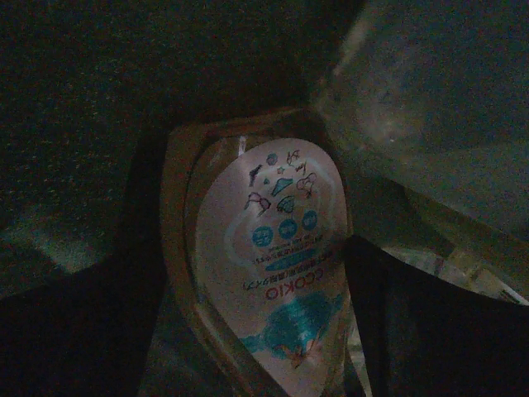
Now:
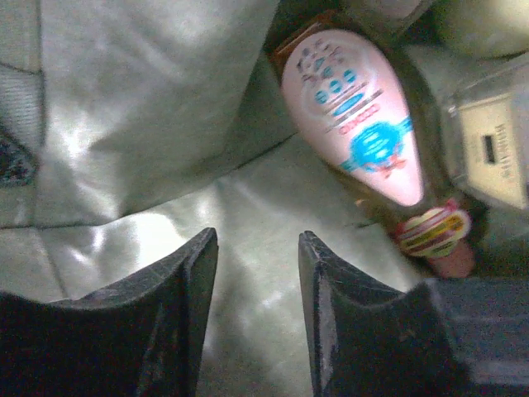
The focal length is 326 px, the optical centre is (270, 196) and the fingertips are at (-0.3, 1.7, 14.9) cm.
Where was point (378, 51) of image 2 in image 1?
[344, 196]
